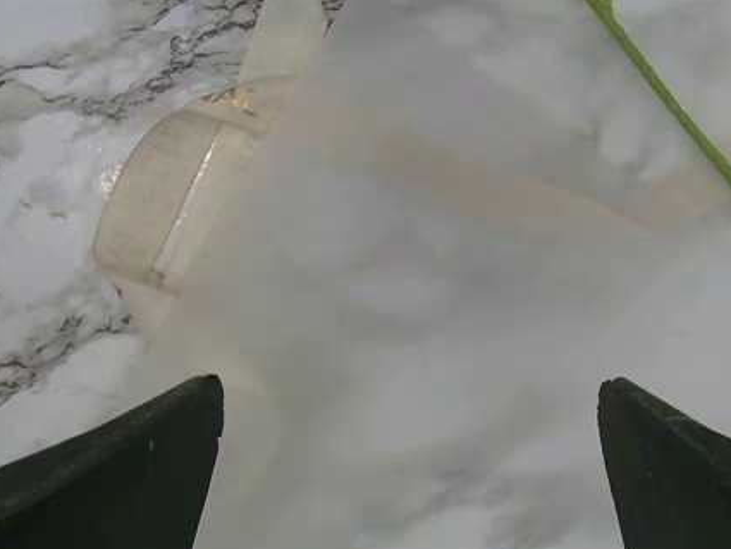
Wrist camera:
Input: The point at <124, 215> and the point at <582, 450>: distance? (in inches) Tell me briefly.
Output: Just about 8.9 inches.
Input: The point at <284, 327> — depth? (in inches) Tell me briefly.
Output: Looks like 11.4 inches.
Input: Compute the depth of the point at <582, 450> in camera coordinates. (in inches) Tell me briefly.
Output: Around 12.1 inches.
Input: Check whether the distance from the camera to the point at <439, 269> is below 22 inches. (Y/N)
Output: Y
Input: distance between the point at <88, 105> and the point at <284, 327>? (in inches) Tell me briefly.
Output: ~4.5 inches
Input: From the camera, how far is the point at <88, 105>? (in inches) Tell me briefly.
Output: Approximately 10.6 inches.
